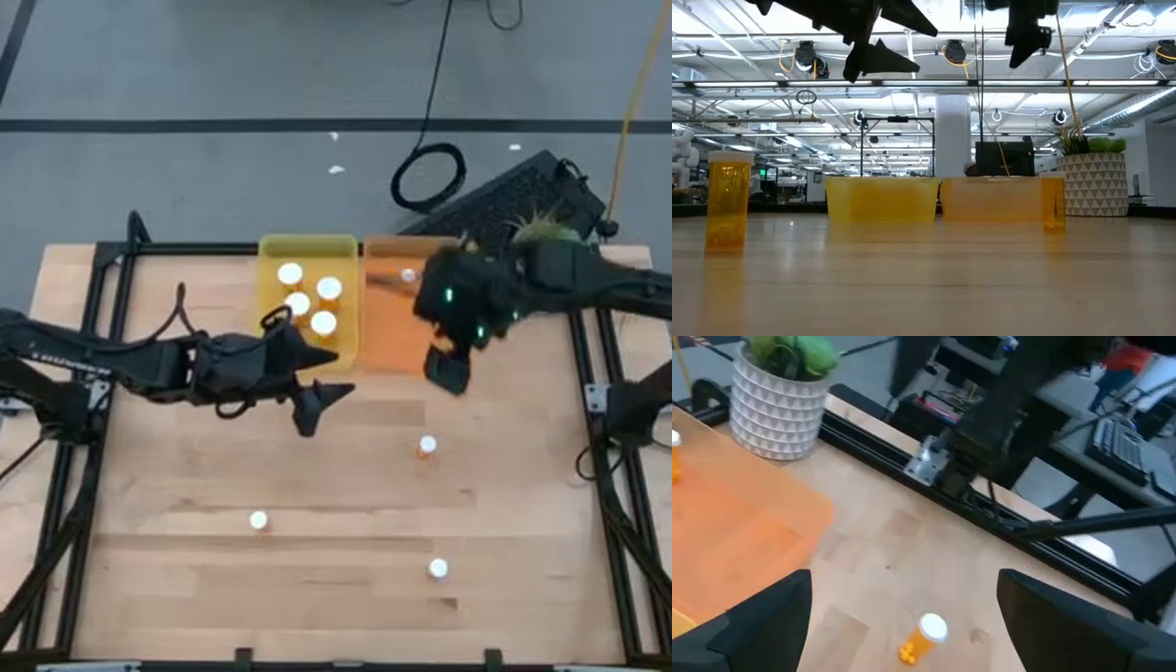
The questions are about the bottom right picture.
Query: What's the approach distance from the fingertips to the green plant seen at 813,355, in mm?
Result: 395 millimetres along the approach axis.
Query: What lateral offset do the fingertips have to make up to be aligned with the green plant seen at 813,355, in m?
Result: From here, 0.094 metres left.
